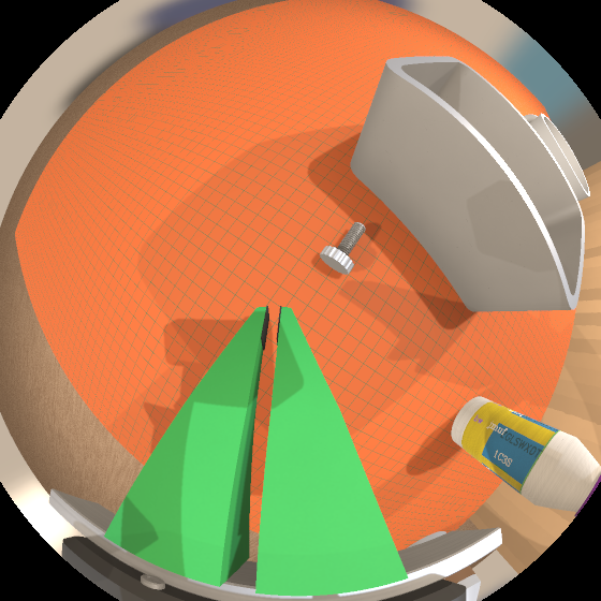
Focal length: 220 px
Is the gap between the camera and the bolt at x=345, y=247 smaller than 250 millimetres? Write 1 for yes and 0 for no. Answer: 1
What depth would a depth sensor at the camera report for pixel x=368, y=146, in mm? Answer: 98
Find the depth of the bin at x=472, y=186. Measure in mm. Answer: 65
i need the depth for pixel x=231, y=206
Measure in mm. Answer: 129
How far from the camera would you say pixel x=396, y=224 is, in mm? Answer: 130
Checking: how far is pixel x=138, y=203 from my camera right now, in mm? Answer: 128
